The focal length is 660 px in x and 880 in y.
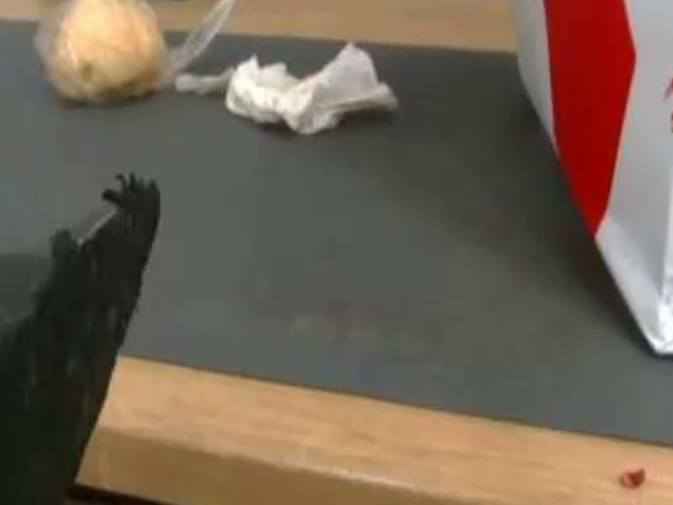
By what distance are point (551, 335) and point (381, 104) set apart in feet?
0.679

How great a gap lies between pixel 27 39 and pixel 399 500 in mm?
560

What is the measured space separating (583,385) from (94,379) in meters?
0.203

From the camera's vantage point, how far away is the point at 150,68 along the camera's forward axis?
1.589 ft

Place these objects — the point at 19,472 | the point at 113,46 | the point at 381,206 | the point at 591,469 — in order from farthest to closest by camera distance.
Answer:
the point at 113,46 > the point at 381,206 > the point at 591,469 > the point at 19,472

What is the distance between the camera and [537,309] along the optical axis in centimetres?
28.9

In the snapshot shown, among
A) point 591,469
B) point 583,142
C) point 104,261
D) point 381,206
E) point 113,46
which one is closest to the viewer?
point 104,261

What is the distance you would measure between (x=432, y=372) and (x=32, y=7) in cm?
67.2

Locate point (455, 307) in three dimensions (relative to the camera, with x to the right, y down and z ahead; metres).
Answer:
(0.054, 0.018, 0.292)

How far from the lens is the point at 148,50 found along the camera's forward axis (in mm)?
482

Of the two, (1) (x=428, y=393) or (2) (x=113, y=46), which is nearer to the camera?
(1) (x=428, y=393)

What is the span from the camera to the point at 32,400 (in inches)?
3.40

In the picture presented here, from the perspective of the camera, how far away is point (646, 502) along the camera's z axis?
217mm

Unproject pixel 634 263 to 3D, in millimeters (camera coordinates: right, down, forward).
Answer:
(122, 3, 261)

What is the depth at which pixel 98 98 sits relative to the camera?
481 mm

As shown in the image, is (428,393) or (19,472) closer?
(19,472)

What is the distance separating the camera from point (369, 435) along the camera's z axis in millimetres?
242

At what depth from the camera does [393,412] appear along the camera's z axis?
249mm

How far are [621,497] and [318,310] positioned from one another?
0.443 ft

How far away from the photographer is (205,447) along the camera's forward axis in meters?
0.243

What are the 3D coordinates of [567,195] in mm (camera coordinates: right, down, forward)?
(133, -25, 367)

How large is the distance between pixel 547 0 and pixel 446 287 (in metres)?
0.107

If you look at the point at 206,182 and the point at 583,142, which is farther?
the point at 206,182
